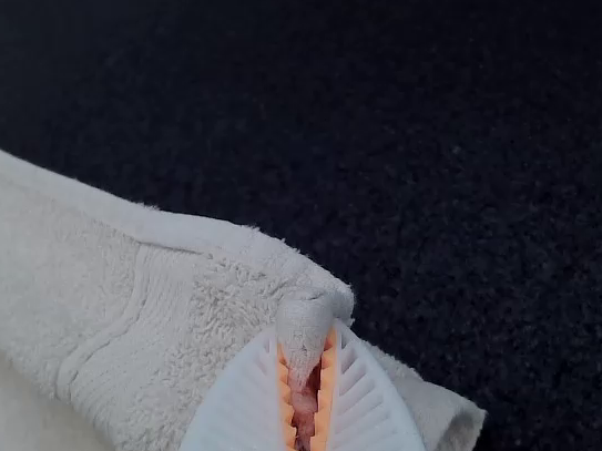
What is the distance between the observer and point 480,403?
0.164 meters

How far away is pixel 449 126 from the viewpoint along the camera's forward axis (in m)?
0.222

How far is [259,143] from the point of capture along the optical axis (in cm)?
25.6

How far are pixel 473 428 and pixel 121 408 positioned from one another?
0.100 m

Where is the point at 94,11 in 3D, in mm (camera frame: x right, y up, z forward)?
(-154, 162, 410)

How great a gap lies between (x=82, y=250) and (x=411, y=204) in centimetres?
11.8

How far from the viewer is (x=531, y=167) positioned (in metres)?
0.198

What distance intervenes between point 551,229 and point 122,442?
0.147 m

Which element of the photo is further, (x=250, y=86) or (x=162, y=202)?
(x=250, y=86)

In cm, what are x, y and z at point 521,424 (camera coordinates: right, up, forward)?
(6.3, -5.6, 15.5)

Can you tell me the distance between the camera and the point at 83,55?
373 mm

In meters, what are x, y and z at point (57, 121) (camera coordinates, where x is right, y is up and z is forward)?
(-0.147, 0.064, 0.340)

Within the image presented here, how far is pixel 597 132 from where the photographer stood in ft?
0.637

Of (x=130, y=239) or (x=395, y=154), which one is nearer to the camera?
(x=130, y=239)

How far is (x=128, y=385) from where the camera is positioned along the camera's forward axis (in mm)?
168

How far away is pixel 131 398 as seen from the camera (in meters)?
0.164

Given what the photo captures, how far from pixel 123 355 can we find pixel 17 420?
2.10 inches

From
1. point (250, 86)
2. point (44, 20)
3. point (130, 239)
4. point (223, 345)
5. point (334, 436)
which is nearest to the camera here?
point (334, 436)

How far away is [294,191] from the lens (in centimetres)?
23.4

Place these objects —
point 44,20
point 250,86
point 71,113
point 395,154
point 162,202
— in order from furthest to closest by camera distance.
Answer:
point 44,20
point 71,113
point 250,86
point 162,202
point 395,154

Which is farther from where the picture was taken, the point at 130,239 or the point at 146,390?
the point at 130,239

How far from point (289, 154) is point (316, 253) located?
50 millimetres

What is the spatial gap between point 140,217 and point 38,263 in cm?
4.8
